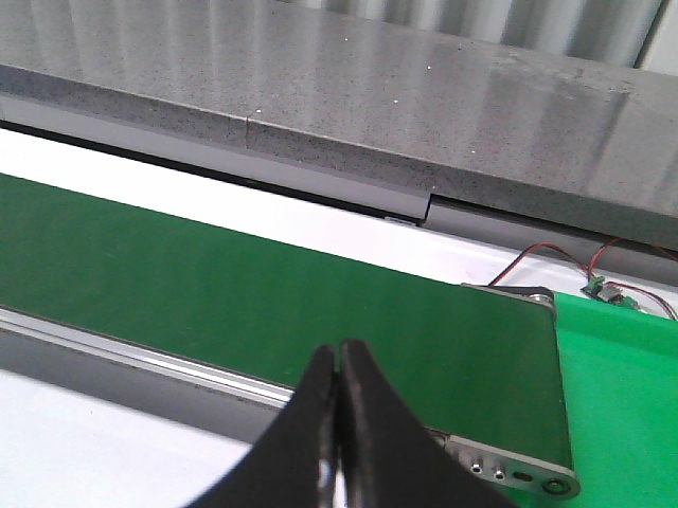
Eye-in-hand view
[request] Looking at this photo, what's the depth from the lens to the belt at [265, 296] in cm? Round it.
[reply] 40
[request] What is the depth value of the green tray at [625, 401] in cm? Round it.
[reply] 44
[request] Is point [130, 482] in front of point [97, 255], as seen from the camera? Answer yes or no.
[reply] Yes.
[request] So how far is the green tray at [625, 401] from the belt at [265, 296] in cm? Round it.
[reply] 31
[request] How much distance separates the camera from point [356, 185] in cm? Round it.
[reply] 63
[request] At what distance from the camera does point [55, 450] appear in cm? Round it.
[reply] 36
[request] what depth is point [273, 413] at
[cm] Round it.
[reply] 35
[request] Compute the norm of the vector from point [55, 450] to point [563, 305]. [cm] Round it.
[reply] 44
